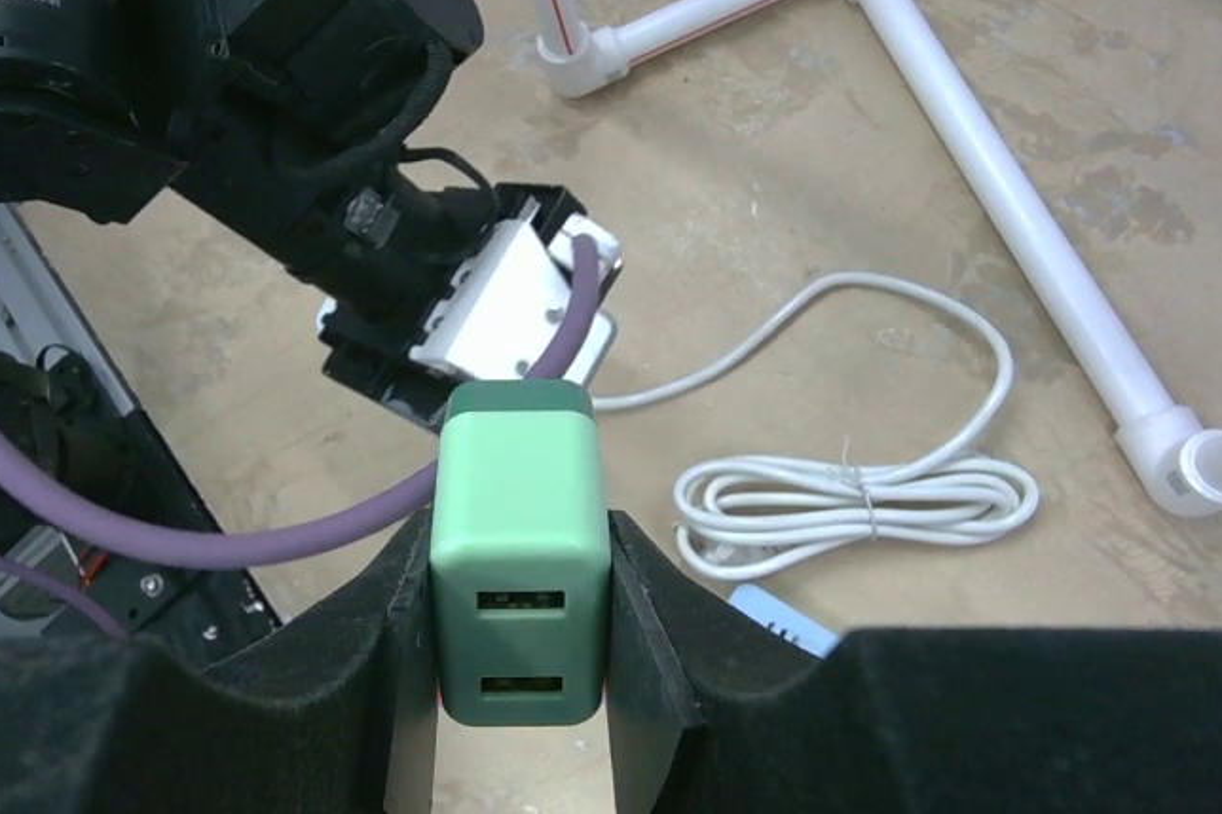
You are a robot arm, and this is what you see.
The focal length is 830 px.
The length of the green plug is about 54 millimeters.
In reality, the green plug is 24 millimeters wide.
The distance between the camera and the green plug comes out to 118 millimeters.
